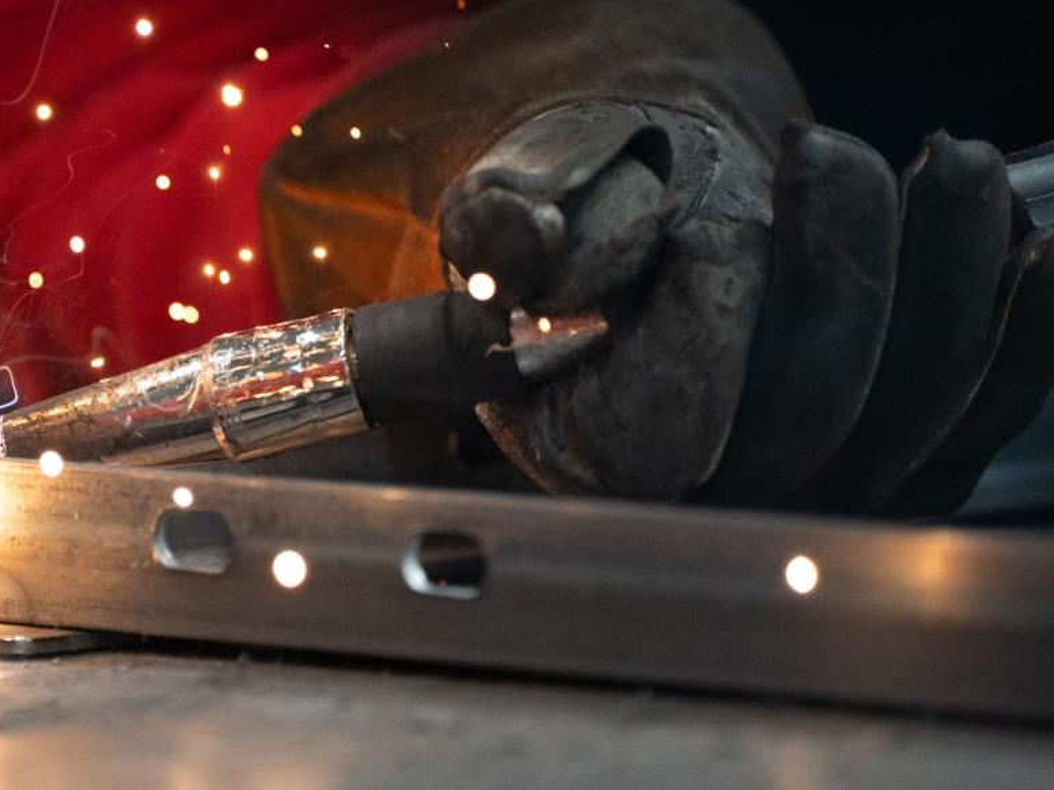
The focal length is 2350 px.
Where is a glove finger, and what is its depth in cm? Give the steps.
Location: (812, 315)
Edges: (769, 504), (856, 140)
Size in pixels = sqrt((856 - 769)^2 + (504 - 140)^2) = 374 px
True size ≈ 8.5 cm
Distance from the camera = focal length * true size / size in pixels = 2350 * 8.5 / 374 = 53.4 cm
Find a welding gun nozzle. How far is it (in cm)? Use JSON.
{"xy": [303, 383], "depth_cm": 55.0}
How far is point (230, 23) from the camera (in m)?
0.716
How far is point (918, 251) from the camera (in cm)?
54.8
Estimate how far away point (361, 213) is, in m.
0.696
